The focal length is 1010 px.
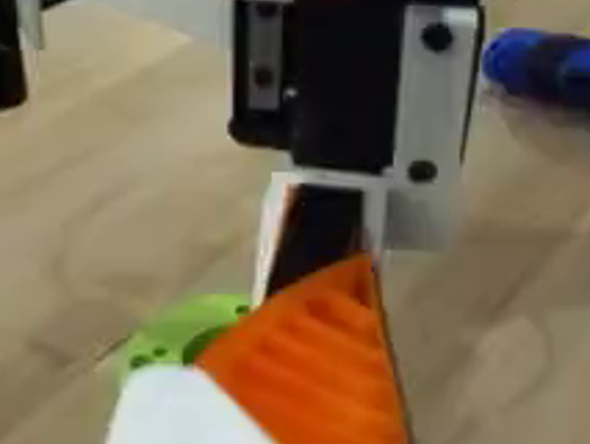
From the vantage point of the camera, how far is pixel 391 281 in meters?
0.473

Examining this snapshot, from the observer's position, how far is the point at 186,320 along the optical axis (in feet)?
1.408

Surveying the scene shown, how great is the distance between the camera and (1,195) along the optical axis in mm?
558

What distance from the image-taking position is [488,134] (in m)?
0.584

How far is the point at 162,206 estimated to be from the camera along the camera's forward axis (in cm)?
54.2

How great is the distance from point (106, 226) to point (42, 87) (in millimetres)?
173

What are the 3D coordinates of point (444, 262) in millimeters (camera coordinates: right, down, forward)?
(73, 20, 483)

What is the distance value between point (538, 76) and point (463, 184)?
9.5 centimetres

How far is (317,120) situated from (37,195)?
322 millimetres

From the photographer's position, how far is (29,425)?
41.1 centimetres

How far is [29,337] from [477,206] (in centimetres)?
23.1

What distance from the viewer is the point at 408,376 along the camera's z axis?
1.375 feet

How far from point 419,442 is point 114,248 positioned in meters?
0.199

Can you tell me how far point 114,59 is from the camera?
695 mm

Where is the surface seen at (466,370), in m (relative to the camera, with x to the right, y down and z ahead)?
(0.073, 0.063, 0.420)

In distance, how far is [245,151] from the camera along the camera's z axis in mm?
585

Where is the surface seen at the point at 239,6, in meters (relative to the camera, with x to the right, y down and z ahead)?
(-0.014, -0.058, 0.275)
